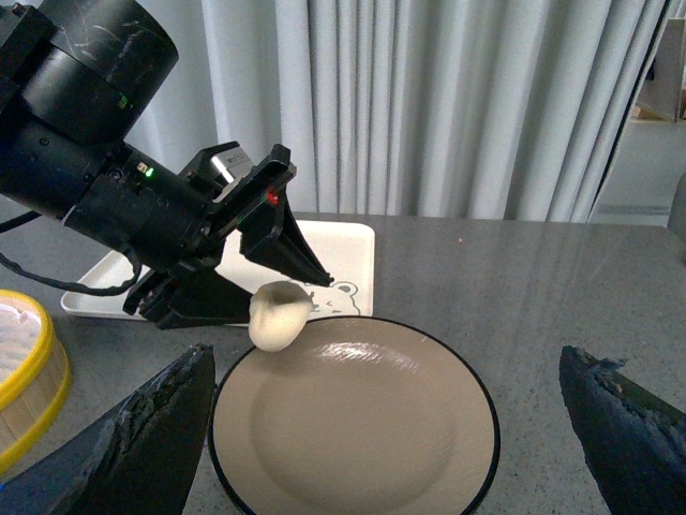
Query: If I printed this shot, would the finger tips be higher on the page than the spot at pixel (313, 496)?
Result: yes
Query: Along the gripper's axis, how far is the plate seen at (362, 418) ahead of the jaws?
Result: 17 centimetres
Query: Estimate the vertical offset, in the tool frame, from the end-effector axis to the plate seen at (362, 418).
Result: down 23 centimetres
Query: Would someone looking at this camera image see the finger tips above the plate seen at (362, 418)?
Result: yes
